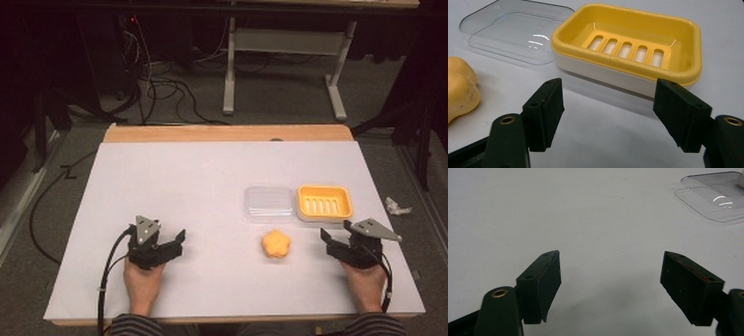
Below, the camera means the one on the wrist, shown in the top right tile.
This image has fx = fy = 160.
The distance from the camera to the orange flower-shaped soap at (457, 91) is 4.4 inches.
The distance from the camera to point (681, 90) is 3.2 inches.
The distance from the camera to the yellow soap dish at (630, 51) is 6.7 inches.
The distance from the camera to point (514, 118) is 2.6 inches.
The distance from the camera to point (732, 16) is 9.4 inches.
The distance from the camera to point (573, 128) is 4.8 inches.
